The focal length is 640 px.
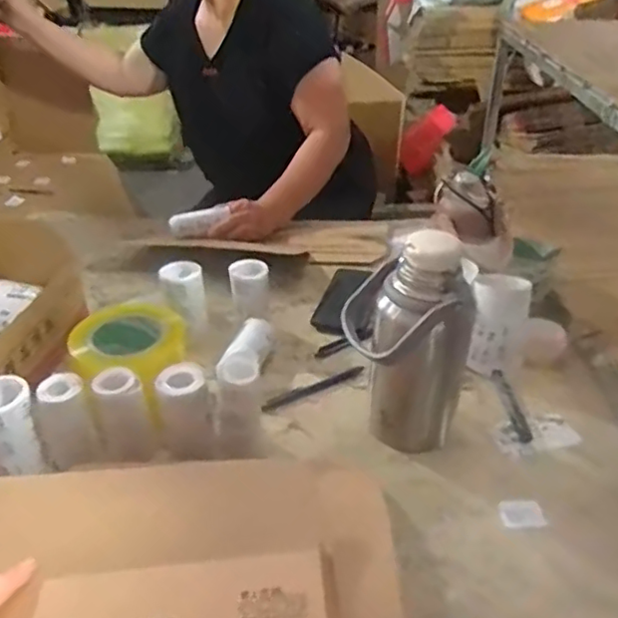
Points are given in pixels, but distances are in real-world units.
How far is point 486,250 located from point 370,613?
0.547m

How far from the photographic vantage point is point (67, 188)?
5.005 ft

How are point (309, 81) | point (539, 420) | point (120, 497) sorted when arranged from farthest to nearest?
point (309, 81) → point (539, 420) → point (120, 497)

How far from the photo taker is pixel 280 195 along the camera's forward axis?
1.233m

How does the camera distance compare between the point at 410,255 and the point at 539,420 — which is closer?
the point at 410,255

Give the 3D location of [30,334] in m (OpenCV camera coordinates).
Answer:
(-0.327, 0.030, 0.748)

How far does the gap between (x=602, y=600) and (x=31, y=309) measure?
65.9 cm

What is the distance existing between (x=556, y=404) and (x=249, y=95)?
1.068 metres

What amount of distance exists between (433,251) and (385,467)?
0.788 ft

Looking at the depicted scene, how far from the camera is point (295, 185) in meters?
1.253

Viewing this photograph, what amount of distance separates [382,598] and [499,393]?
0.323m

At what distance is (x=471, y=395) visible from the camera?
762 millimetres

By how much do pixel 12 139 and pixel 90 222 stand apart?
567 millimetres

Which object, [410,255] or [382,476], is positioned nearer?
[410,255]

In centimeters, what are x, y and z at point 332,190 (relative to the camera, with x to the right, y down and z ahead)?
(5.5, -27.9, 150.5)

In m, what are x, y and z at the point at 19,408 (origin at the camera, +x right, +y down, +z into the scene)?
(-0.278, 0.095, 0.612)

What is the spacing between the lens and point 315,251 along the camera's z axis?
1.088 m

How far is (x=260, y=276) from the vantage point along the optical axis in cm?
82.8

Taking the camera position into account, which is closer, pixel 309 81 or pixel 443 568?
pixel 443 568

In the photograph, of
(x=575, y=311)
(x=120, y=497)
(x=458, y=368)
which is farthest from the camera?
(x=575, y=311)

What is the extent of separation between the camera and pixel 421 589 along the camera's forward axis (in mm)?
555

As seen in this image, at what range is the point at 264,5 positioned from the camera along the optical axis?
4.554 ft

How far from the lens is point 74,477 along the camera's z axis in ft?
1.833
